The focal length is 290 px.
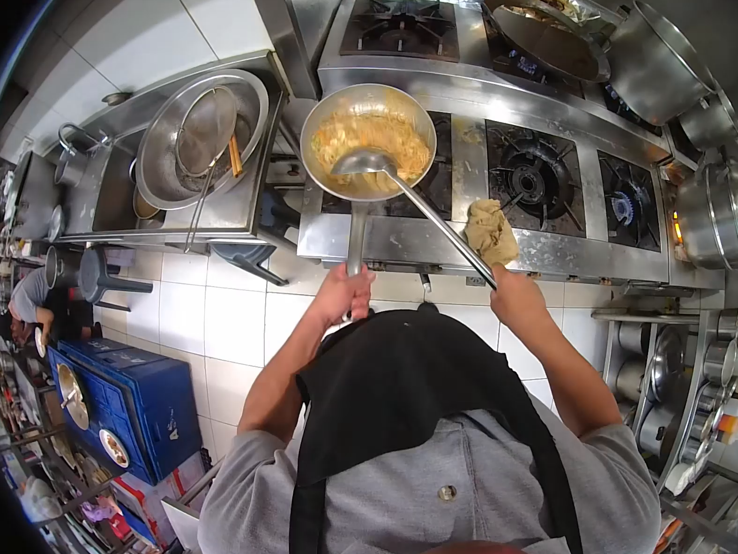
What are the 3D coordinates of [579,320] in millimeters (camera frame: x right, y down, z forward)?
(1217, 264, 1337)

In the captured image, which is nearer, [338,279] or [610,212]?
[338,279]

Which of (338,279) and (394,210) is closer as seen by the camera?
(338,279)

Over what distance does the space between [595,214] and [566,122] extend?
0.303 m

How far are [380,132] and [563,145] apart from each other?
1.829 ft

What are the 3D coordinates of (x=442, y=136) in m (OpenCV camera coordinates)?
(0.180, -0.357, 0.654)

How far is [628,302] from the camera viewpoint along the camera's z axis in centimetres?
125.7

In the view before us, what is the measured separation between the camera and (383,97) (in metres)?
0.592

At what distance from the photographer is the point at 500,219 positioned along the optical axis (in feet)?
2.004

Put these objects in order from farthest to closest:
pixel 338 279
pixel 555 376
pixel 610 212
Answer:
pixel 610 212 > pixel 338 279 > pixel 555 376

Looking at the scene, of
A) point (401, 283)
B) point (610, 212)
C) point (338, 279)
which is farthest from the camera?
point (401, 283)

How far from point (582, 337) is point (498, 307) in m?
1.364

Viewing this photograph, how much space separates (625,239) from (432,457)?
876 mm

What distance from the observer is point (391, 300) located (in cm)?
143.4

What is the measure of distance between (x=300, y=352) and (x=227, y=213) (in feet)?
1.242

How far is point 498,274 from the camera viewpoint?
0.431m

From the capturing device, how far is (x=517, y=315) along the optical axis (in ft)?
1.288

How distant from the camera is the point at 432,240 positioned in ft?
2.135

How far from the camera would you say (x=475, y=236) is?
0.605m

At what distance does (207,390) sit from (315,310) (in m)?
1.475

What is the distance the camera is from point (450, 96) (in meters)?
0.654

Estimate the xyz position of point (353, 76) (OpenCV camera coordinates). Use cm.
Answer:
(-6.1, -59.9, 71.2)
